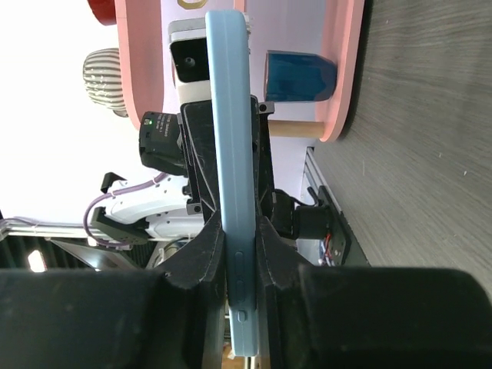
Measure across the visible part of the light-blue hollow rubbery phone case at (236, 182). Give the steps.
Actual size ~ 1.1 cm
Edges: (219, 184), (253, 181)
Size in the image = sqrt((253 - 219)**2 + (184 - 181)**2) = 34 px
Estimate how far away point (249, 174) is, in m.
0.099
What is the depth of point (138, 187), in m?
0.458
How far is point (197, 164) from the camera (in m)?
0.228
